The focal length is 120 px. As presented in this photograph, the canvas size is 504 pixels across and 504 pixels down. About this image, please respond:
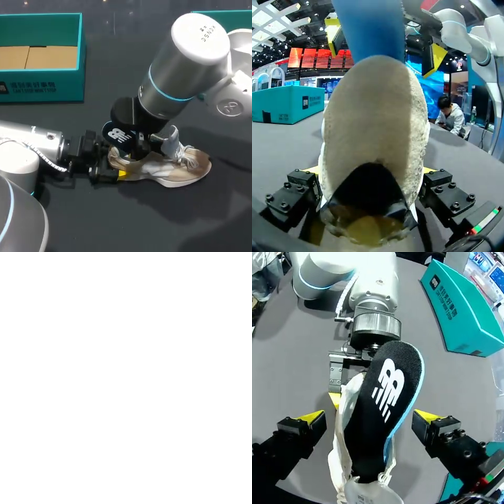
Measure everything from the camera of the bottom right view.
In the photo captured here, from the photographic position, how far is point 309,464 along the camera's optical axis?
18.6cm

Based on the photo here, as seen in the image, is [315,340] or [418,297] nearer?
[315,340]

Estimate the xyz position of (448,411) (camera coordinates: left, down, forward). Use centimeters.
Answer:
(-19.7, 9.7, 28.7)

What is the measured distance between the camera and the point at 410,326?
1.039ft

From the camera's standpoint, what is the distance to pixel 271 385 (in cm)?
20.1

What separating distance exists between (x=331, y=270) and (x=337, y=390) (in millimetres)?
218

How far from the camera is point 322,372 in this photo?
0.238 m

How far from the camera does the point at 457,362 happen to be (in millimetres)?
332

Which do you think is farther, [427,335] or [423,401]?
[427,335]

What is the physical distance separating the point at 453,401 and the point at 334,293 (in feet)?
1.565

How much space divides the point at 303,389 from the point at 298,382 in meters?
0.021

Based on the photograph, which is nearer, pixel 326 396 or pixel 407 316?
pixel 326 396

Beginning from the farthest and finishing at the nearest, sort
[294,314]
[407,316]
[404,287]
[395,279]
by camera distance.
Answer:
[404,287]
[407,316]
[294,314]
[395,279]

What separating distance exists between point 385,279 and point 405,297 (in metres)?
0.226

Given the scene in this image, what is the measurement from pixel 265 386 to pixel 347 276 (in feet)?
1.017

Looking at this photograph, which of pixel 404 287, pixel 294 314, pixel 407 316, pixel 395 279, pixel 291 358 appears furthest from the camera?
pixel 404 287

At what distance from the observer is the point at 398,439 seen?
244 mm

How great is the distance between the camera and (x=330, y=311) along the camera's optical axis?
27.1 centimetres

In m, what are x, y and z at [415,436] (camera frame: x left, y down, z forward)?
(-0.090, 0.139, 0.254)

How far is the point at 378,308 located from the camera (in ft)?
0.590

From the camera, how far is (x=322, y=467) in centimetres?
19.2

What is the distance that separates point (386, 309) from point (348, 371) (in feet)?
0.482

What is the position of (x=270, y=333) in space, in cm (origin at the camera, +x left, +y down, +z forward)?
(29.4, -11.7, 21.9)
